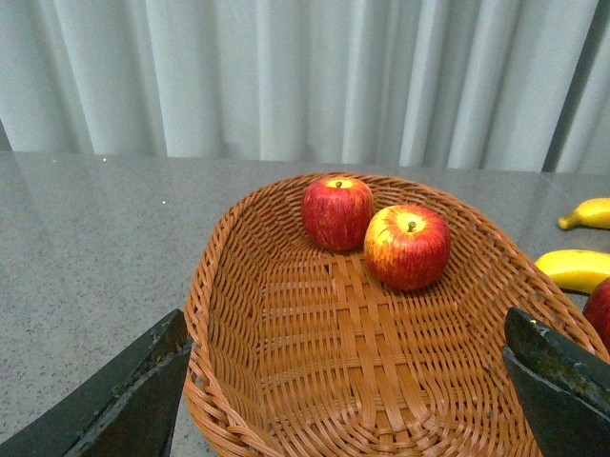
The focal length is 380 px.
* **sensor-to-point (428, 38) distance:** 0.55 m
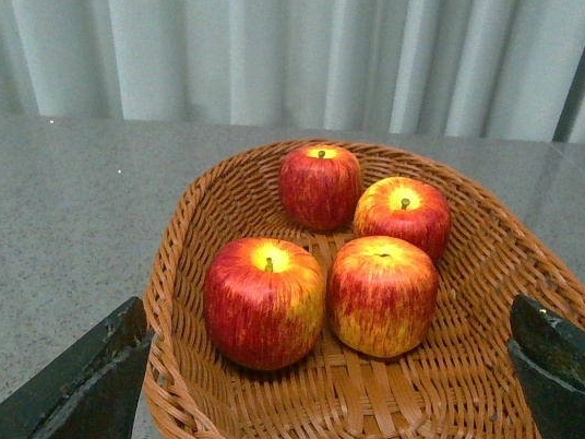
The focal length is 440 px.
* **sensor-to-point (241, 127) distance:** 0.65 m
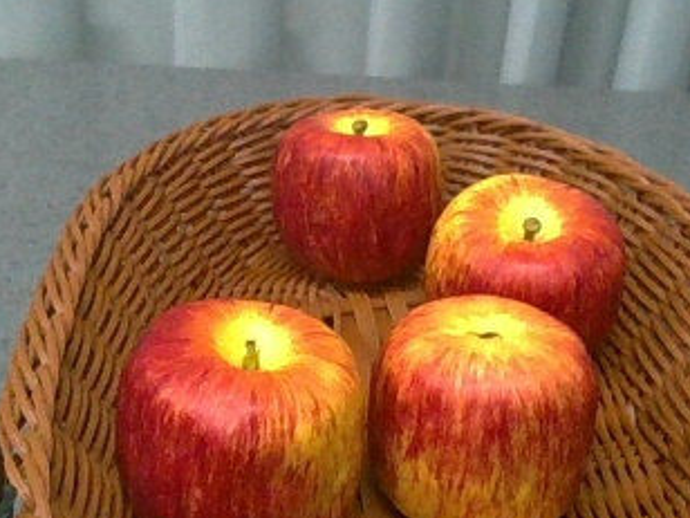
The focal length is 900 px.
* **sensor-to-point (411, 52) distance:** 0.66 m
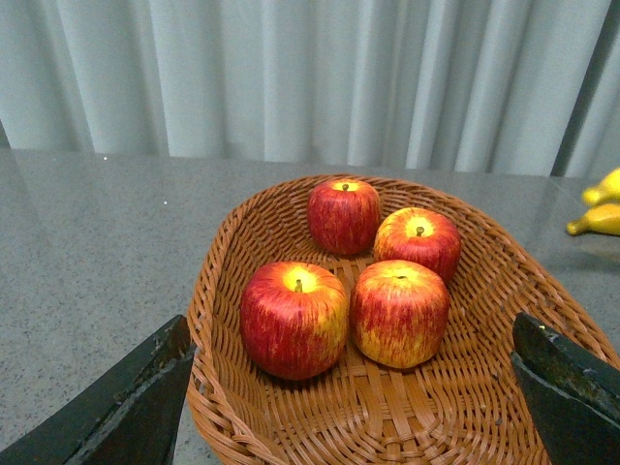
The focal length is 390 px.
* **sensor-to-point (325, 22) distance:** 0.58 m
